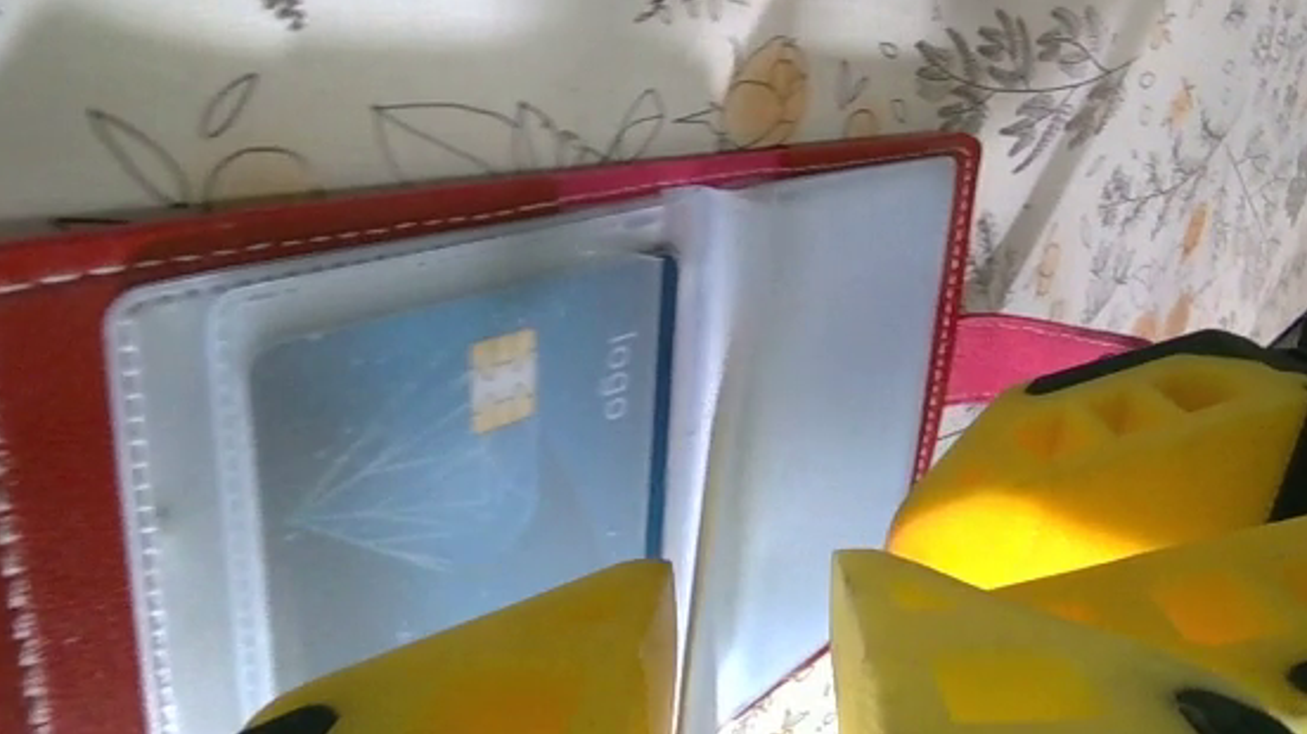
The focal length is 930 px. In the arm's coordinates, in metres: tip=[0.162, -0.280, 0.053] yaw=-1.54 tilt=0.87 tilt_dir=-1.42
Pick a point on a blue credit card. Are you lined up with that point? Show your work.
Blue credit card: pixel (446, 448)
Going straight down, the gripper lands at: (553, 483)
Offset right in the image ≈ -0.014 m
Offset up in the image ≈ 0.011 m
Image right, in the arm's axes = (cos(yaw), sin(yaw)) = (cos(-1.54), sin(-1.54)) = (0.031, -1.000)
Image up, in the arm's axes = (-sin(yaw), cos(yaw)) = (1.000, 0.031)
Move = offset right × image right + offset up × image up = -0.014 × (0.031, -1.000) + 0.011 × (1.000, 0.031) = (0.011, 0.014) m
Target = tip + move = (0.162, -0.280) + (0.011, 0.014) = (0.173, -0.266) m
Length of the move = √(0.011² + 0.014²) = 0.018 m
Lined up (within 0.02 m)? 0.018 < 0.02, so yes
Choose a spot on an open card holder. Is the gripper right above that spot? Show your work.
Open card holder: pixel (67, 401)
Going straight down, the gripper lands at: (553, 483)
Offset right in the image ≈ -0.044 m
Offset up in the image ≈ 0.029 m
Image right, in the arm's axes = (cos(yaw), sin(yaw)) = (cos(-1.54), sin(-1.54)) = (0.031, -1.000)
Image up, in the arm's axes = (-sin(yaw), cos(yaw)) = (1.000, 0.031)
Move = offset right × image right + offset up × image up = -0.044 × (0.031, -1.000) + 0.029 × (1.000, 0.031) = (0.028, 0.045) m
Target = tip + move = (0.162, -0.280) + (0.028, 0.045) = (0.190, -0.235) m
Length of the move = √(0.028² + 0.045²) = 0.053 m
Lined up (within 0.02 m)? 0.053 ≥ 0.02, so no
